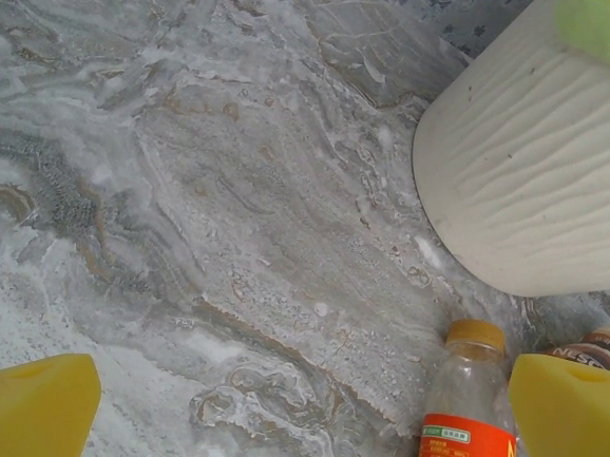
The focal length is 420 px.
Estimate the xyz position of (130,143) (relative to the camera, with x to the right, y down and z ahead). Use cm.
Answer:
(-12.2, -6.0, 28.4)

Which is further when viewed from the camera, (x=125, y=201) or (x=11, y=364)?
(x=125, y=201)

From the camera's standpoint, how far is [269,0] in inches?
14.75

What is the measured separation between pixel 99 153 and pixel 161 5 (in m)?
0.14

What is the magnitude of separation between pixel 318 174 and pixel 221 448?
20.6 centimetres

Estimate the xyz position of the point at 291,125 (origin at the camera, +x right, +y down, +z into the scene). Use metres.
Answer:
(-0.011, -0.085, 0.341)

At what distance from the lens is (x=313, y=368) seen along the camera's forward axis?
11.28 inches

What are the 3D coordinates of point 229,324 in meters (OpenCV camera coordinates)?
(-0.050, 0.063, 0.274)

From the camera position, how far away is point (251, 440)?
25.7cm

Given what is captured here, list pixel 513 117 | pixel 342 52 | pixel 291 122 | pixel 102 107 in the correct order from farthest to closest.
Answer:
pixel 342 52 > pixel 291 122 > pixel 102 107 > pixel 513 117

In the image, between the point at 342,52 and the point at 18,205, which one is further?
the point at 342,52

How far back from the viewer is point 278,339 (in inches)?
11.15

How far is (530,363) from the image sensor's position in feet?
0.28

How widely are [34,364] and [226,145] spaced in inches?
9.70

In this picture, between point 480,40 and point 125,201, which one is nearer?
point 125,201

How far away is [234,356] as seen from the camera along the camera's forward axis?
269 mm

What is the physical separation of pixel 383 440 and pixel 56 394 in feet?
0.86

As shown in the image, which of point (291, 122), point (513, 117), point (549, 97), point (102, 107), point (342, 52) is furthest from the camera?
point (342, 52)

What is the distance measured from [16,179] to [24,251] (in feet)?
0.15

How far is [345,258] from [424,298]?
7.6 cm

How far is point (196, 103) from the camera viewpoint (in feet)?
1.03

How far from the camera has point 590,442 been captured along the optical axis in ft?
0.23

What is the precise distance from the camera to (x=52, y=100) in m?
0.27
